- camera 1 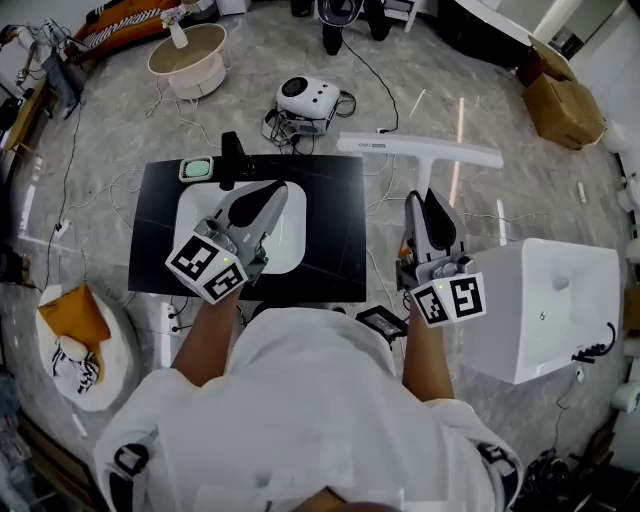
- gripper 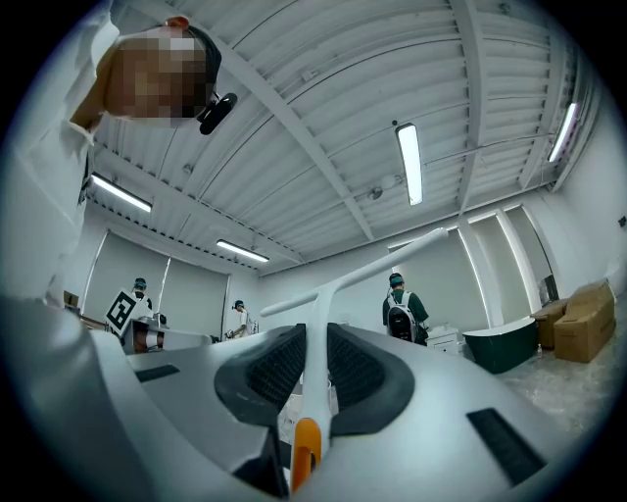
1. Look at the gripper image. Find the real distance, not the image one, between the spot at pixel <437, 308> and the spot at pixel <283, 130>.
About 11.4ft apart.
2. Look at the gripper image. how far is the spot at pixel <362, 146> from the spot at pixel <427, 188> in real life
I'd say 4.5ft.
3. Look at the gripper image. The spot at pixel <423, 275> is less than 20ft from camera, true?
yes
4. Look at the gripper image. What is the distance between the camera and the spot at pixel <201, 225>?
Estimated at 8.1ft.
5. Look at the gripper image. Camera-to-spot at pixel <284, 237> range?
About 10.3ft.
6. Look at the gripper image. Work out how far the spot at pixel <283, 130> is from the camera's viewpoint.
About 4.1ft from the camera.
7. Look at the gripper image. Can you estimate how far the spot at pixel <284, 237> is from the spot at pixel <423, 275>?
Roughly 9.6ft.
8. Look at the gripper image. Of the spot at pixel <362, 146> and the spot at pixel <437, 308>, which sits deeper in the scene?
The spot at pixel <437, 308> is more distant.
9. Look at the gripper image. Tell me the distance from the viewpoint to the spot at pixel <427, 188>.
Its depth is about 6.5ft.
